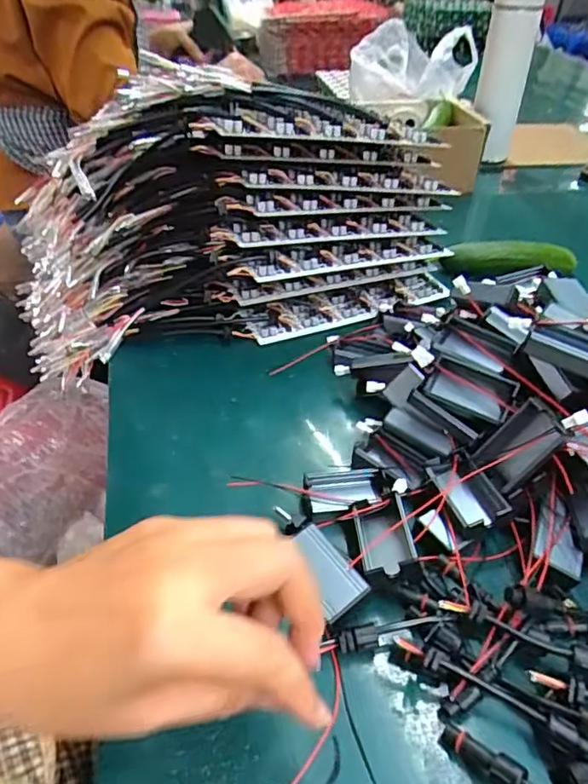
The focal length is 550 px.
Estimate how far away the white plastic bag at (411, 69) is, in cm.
86.3
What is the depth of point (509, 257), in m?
0.564
